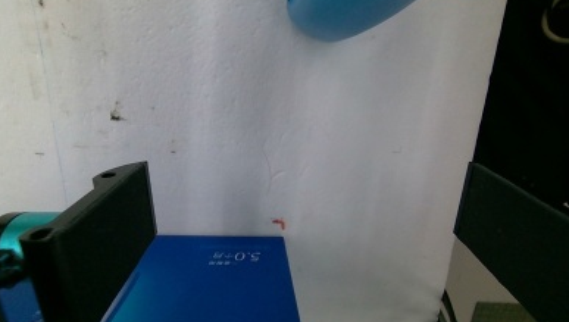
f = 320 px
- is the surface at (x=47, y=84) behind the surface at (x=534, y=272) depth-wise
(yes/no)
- yes
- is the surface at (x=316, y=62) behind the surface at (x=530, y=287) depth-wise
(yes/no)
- yes
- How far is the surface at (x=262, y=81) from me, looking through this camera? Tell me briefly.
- Close to 0.213 meters.
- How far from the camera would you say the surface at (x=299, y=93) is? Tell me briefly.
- 0.217 meters.
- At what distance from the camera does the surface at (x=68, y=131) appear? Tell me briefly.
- Estimated at 0.207 meters.
